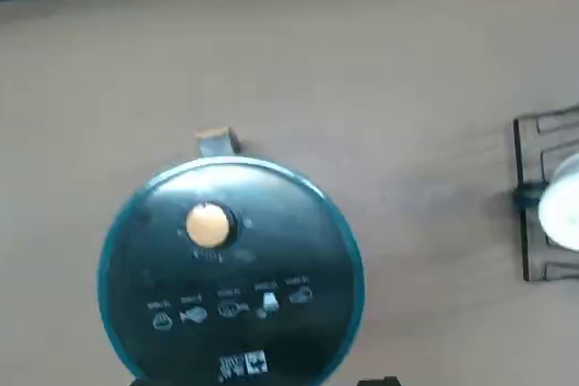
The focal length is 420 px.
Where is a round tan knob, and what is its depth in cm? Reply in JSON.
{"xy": [208, 224], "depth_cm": 30.5}
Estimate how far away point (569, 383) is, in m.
0.61
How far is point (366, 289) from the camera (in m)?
0.60
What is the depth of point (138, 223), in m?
0.32
